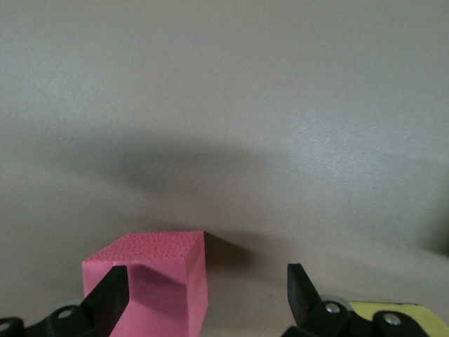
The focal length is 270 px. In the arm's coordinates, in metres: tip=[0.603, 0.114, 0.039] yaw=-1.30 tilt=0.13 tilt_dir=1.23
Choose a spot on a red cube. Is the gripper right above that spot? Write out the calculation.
Red cube: pixel (151, 281)
Going straight down, the gripper lands at: (216, 246)
Error right in the picture ≈ -0.028 m
Error up in the picture ≈ 0.000 m
Picture right, in the arm's axes = (cos(yaw), sin(yaw)) = (cos(-1.30), sin(-1.30)) = (0.267, -0.964)
Picture up, in the arm's axes = (-sin(yaw), cos(yaw)) = (0.964, 0.267)
Move = error right × picture right + error up × picture up = -0.028 × (0.267, -0.964) + 0.000 × (0.964, 0.267) = (-0.007, 0.027) m
Target = tip + move = (0.603, 0.114) + (-0.007, 0.027) = (0.596, 0.141) m
Length of the move = √((-0.007)² + 0.027²) = 0.028 m
Lined up (within 0.02 m)? 0.028 ≥ 0.02, so no
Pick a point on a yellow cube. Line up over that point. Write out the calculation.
Yellow cube: pixel (424, 318)
Going straight down, the gripper lands at: (216, 246)
Error right in the picture ≈ 0.141 m
Error up in the picture ≈ -0.043 m
Picture right, in the arm's axes = (cos(yaw), sin(yaw)) = (cos(-1.30), sin(-1.30)) = (0.267, -0.964)
Picture up, in the arm's axes = (-sin(yaw), cos(yaw)) = (0.964, 0.267)
Move = error right × picture right + error up × picture up = 0.141 × (0.267, -0.964) + (-0.043) × (0.964, 0.267) = (-0.004, -0.147) m
Target = tip + move = (0.603, 0.114) + (-0.004, -0.147) = (0.599, -0.033) m
Length of the move = √((-0.004)² + (-0.147)²) = 0.147 m
Lined up already (within 0.02 m)? 0.147 ≥ 0.02, so no
